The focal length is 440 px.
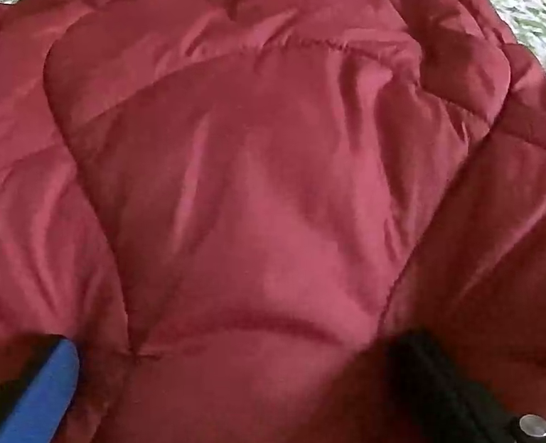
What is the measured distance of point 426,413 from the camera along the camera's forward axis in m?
0.089

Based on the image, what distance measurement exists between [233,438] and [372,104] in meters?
0.099

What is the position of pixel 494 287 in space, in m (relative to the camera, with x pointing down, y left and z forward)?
(0.017, -0.059, 0.104)

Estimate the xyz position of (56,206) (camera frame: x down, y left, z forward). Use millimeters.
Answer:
(-4, 58, 107)

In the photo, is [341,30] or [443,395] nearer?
[443,395]

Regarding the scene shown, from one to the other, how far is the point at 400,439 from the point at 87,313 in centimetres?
8.3

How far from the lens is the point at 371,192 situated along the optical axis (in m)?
0.112

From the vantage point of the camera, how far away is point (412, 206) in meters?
0.114

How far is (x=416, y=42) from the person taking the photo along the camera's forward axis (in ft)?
0.491

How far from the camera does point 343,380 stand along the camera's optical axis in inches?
3.87

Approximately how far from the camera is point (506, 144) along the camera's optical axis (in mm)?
121

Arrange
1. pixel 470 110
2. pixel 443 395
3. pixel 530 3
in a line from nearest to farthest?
pixel 443 395
pixel 470 110
pixel 530 3

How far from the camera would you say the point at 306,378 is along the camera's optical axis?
9.7cm

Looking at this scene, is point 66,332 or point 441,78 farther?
point 441,78

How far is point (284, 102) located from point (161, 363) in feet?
0.255

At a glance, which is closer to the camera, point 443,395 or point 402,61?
point 443,395

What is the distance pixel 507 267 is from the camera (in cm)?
10.5

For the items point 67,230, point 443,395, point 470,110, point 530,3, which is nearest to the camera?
point 443,395

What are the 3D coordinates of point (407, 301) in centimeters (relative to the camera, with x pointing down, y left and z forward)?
(2.0, -3.5, 10.8)

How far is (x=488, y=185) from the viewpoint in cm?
11.5

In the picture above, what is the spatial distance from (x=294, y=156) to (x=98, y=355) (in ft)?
0.235

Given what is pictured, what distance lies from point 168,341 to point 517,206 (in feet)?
0.326

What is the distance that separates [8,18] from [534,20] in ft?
1.499
